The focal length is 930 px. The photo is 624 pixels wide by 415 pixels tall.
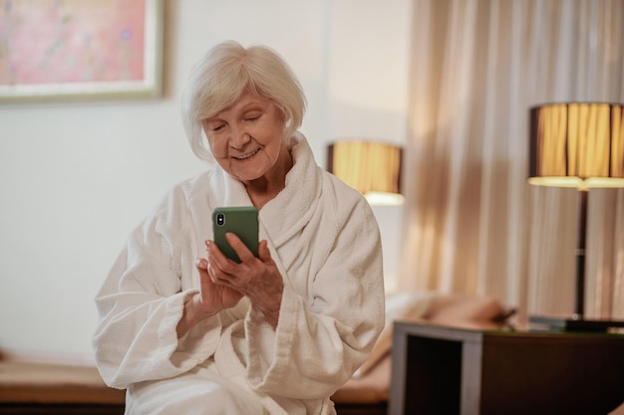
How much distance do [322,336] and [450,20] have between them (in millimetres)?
2826

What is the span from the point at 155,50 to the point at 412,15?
55.7 inches

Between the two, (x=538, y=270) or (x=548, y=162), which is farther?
(x=538, y=270)

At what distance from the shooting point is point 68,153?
520cm

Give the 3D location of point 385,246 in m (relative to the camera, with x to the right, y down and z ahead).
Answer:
(0.36, 0.19, 4.58)

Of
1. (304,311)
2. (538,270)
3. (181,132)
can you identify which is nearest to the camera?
(304,311)

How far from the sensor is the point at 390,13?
4.61 m

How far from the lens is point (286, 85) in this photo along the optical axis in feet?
6.85

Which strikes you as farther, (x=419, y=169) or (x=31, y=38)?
(x=31, y=38)

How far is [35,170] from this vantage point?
5.26 meters

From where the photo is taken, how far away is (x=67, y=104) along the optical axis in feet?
17.0

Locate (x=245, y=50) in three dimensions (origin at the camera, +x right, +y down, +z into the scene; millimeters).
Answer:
(-149, -353, 2090)

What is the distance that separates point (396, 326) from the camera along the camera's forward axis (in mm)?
3324

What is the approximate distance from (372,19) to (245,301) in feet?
9.22

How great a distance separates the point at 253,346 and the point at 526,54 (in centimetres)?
263

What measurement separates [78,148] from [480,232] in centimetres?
230

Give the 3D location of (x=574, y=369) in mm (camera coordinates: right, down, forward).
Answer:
(842, 521, 2988)

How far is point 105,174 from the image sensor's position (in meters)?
5.12

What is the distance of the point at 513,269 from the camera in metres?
4.14

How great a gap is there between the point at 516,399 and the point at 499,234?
1410mm

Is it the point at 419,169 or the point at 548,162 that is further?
the point at 419,169

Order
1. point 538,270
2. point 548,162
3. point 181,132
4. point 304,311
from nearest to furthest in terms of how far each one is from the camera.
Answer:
point 304,311
point 548,162
point 538,270
point 181,132

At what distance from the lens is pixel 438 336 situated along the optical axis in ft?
10.2
